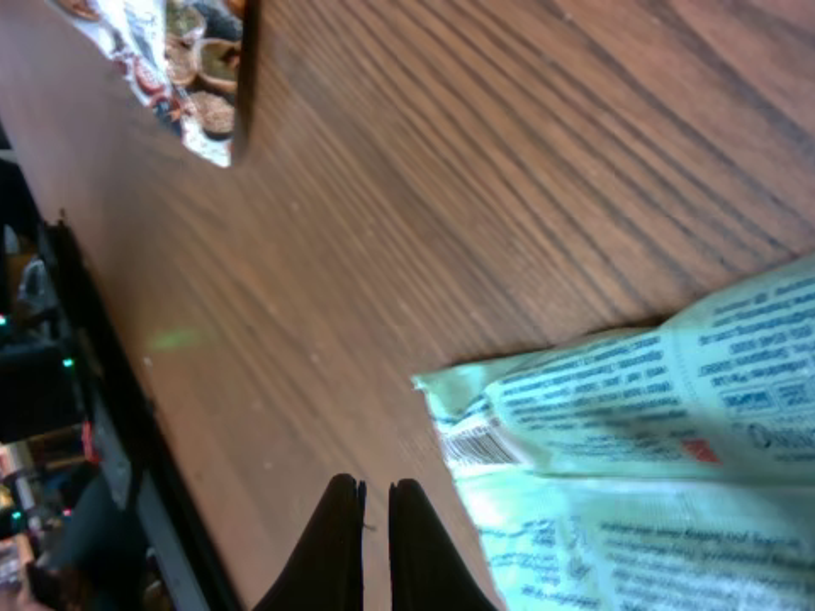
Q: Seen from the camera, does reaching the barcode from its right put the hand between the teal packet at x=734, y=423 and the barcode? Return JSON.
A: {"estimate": "yes"}
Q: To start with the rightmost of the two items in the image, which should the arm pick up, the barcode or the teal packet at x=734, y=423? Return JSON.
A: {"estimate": "the teal packet"}
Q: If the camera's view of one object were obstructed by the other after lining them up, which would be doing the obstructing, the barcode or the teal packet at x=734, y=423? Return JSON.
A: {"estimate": "the teal packet"}
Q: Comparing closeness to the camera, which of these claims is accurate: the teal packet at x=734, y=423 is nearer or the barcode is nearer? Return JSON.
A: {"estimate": "the teal packet is nearer"}
